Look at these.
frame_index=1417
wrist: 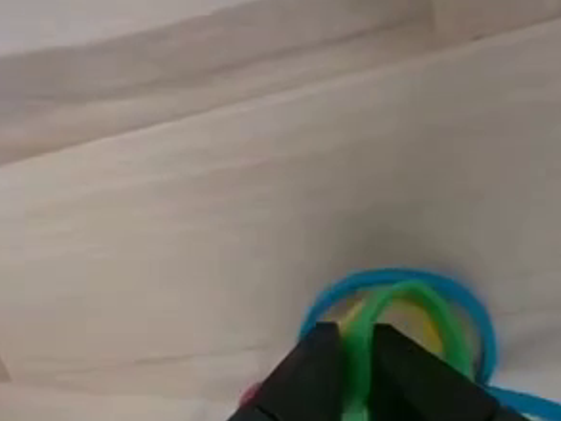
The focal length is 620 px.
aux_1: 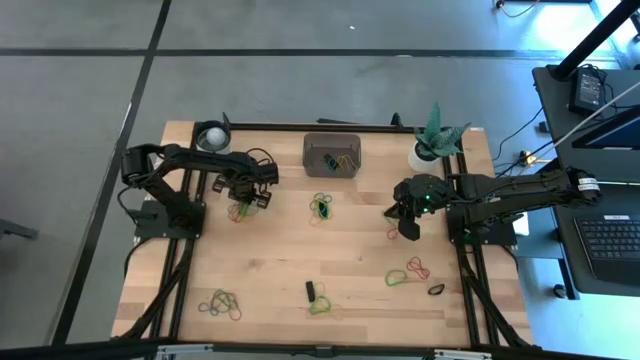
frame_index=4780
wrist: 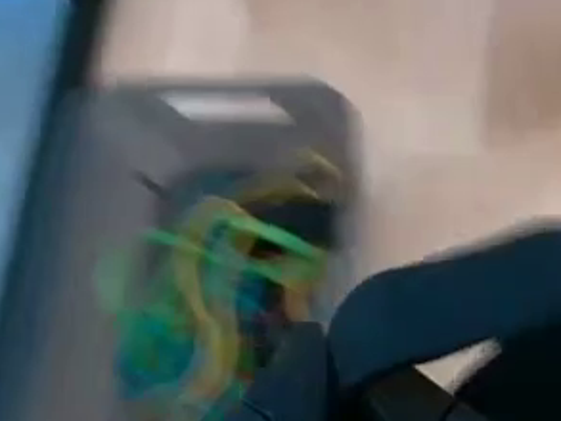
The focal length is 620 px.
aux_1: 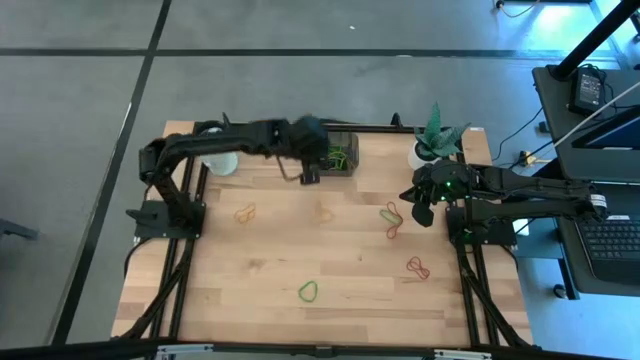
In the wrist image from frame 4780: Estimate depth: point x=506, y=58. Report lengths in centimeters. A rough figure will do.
33 centimetres.
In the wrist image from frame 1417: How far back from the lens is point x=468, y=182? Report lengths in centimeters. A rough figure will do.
10 centimetres.
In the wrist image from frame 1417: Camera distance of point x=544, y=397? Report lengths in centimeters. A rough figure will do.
11 centimetres.
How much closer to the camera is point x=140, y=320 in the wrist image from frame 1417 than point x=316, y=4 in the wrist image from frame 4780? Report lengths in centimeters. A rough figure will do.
25 centimetres.
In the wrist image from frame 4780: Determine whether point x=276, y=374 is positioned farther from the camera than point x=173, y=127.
No.
